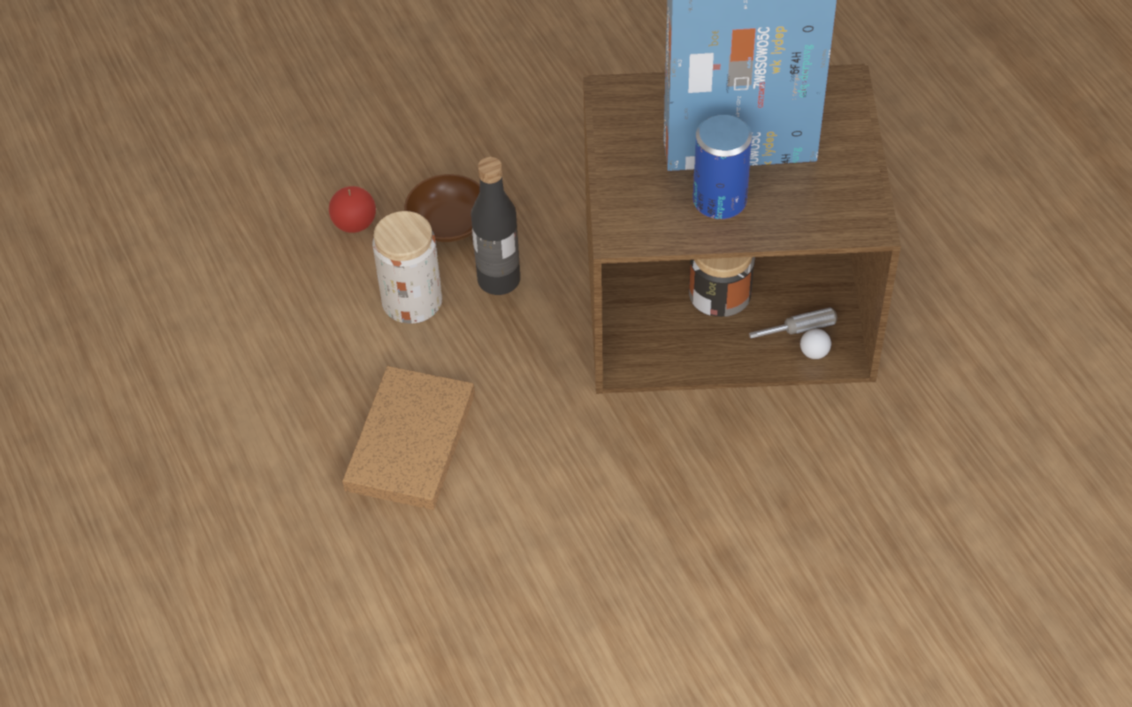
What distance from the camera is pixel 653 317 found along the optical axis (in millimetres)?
2610

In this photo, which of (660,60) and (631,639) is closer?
(631,639)

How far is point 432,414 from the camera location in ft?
8.213

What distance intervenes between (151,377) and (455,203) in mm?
494

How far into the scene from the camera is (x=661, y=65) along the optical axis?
114.31 inches

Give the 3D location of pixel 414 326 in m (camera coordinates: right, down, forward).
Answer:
(-0.205, -0.037, 2.622)

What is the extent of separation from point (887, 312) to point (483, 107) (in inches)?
29.48

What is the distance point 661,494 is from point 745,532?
0.117 metres

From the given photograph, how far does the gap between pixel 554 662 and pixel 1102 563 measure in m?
0.686

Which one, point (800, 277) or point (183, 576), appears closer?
point (183, 576)

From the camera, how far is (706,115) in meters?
2.327

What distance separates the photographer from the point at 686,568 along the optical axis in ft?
7.838

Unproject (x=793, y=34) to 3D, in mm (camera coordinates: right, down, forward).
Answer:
(262, -367, 2229)

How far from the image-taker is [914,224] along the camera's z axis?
8.886ft

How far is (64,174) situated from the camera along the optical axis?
9.187 feet

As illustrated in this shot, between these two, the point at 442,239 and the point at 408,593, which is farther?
the point at 442,239

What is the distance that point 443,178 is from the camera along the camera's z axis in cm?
274.0
